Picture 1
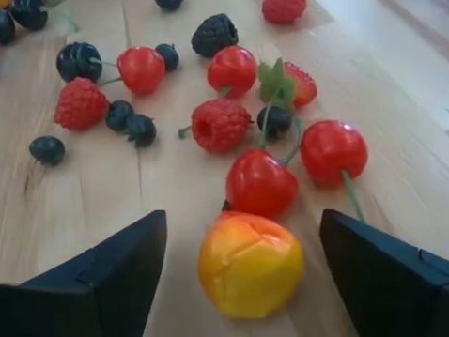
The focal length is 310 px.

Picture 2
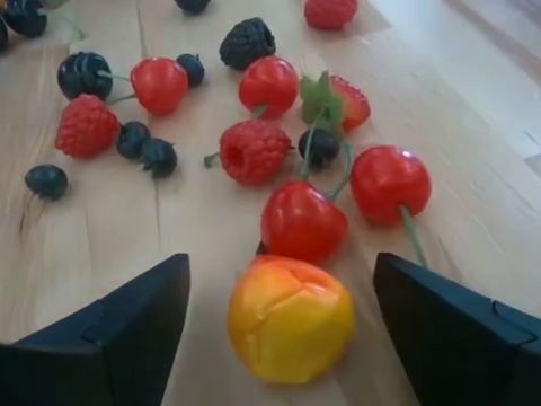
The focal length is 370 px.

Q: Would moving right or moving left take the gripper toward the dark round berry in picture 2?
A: left
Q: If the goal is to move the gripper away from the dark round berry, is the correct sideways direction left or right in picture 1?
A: right
